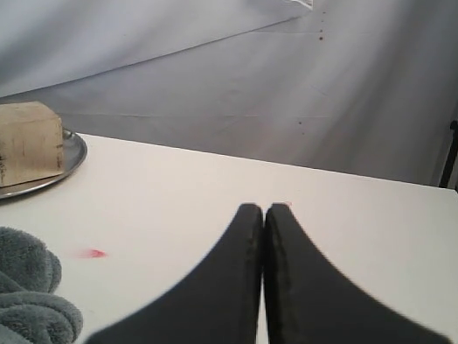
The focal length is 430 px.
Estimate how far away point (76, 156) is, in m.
0.627
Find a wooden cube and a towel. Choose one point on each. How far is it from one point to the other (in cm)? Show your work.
Wooden cube: pixel (20, 134), depth ≈ 52.7 cm
Towel: pixel (28, 325), depth ≈ 33.1 cm
Offset in the image plane ≈ 18.5 cm
Depth offset = 52.7 − 33.1 = 19.6 cm
Total distance = √(offset in the image plane² + depth offset²) = √(18.5² + 19.6²) = 27.0 cm
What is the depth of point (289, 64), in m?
1.203
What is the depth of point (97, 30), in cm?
115.3
